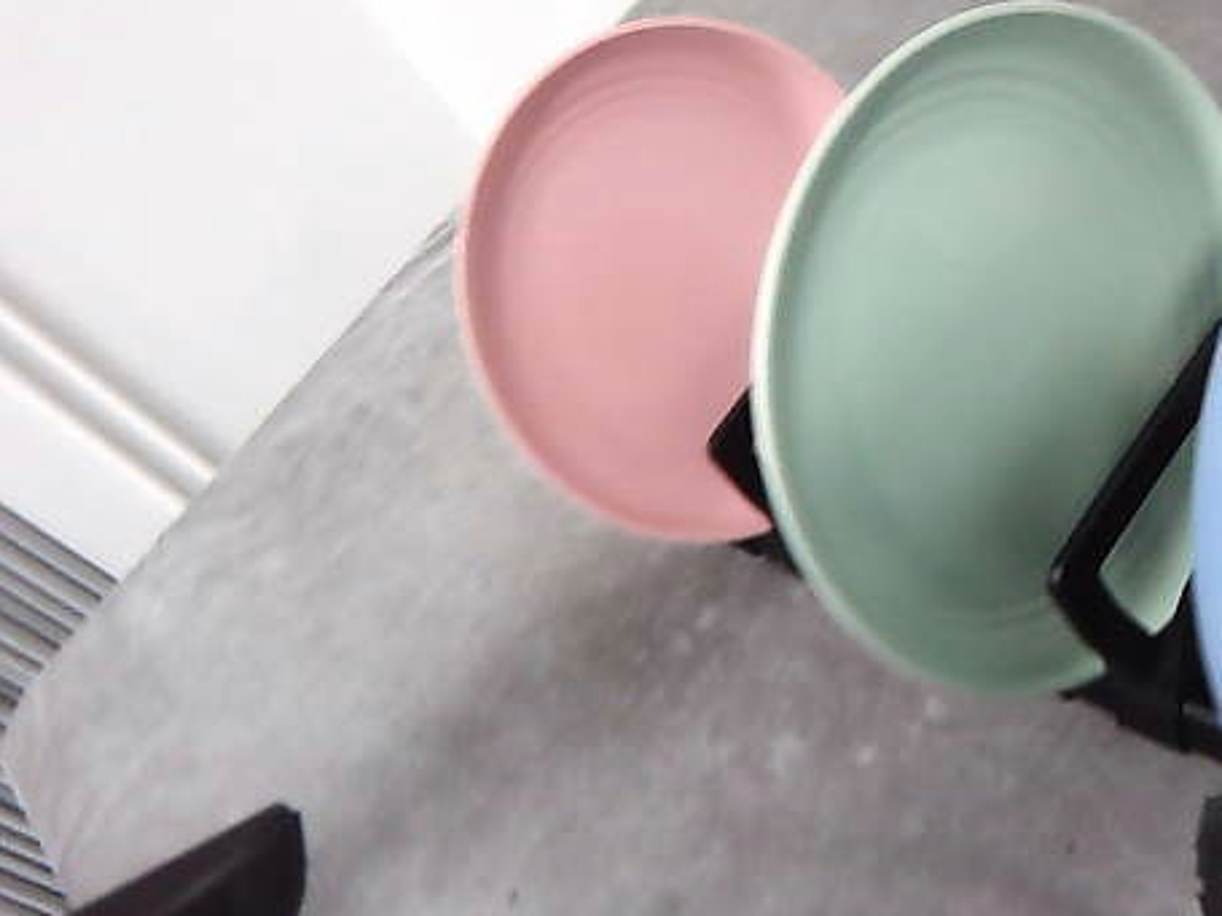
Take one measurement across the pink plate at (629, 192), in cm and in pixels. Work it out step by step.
Real size ≈ 19.0 cm
Opposite edges: (591, 509), (674, 19)
Size in pixels = √((674 - 591)² + (509 - 19)²) = 497 px
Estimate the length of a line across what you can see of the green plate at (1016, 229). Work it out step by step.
Real size ≈ 19.1 cm
Opposite edges: (868, 644), (1095, 12)
Size in pixels = √((1095 - 868)² + (644 - 12)²) = 672 px
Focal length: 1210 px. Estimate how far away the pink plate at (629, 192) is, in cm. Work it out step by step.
Distance = focal length × real size / size in pixels = 1210 × 19.0 / 497 = 46.3 cm
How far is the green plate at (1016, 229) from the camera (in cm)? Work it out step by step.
Distance = focal length × real size / size in pixels = 1210 × 19.1 / 672 = 34.4 cm
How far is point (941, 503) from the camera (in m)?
0.368
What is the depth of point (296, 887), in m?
0.124
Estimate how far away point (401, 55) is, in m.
1.560
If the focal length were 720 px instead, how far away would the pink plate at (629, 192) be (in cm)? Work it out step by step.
Distance = focal length × real size / size in pixels = 720 × 19.0 / 497 = 27.5 cm
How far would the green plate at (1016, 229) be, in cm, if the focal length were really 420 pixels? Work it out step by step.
Distance = focal length × real size / size in pixels = 420 × 19.1 / 672 = 11.9 cm
